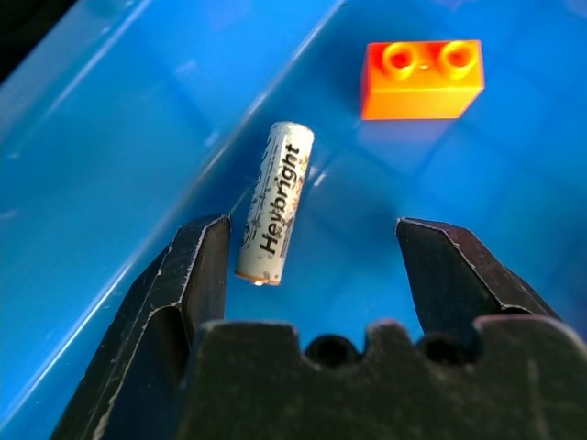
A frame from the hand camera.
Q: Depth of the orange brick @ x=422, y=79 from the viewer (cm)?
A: 10.4 centimetres
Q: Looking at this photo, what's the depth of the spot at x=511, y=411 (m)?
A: 0.048 metres
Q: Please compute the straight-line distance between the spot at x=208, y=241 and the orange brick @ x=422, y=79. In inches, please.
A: 3.0 inches
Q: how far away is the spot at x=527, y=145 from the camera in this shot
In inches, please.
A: 4.6 inches
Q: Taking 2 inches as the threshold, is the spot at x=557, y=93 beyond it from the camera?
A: yes
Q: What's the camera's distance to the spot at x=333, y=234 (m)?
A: 0.117 metres
